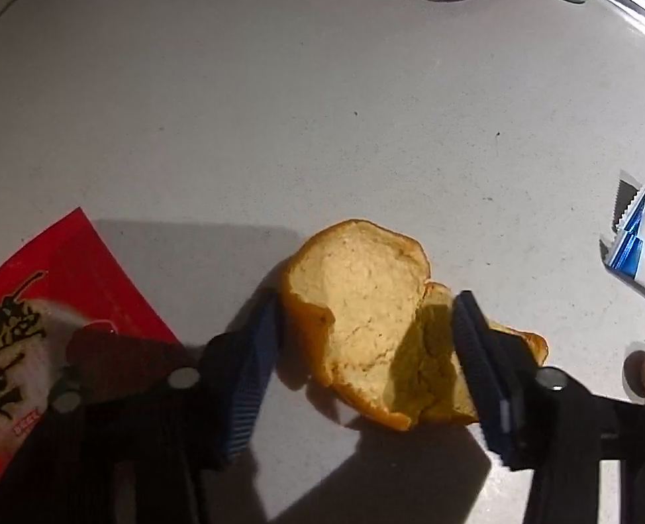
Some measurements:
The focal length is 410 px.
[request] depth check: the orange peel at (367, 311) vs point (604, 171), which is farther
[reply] point (604, 171)
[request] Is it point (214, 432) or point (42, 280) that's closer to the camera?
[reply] point (214, 432)
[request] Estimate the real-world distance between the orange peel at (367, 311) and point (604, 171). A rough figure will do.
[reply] 164 mm
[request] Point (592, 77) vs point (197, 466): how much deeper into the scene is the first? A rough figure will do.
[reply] 154 mm
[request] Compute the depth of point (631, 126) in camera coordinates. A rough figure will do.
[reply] 201 mm
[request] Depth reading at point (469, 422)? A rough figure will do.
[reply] 113 mm
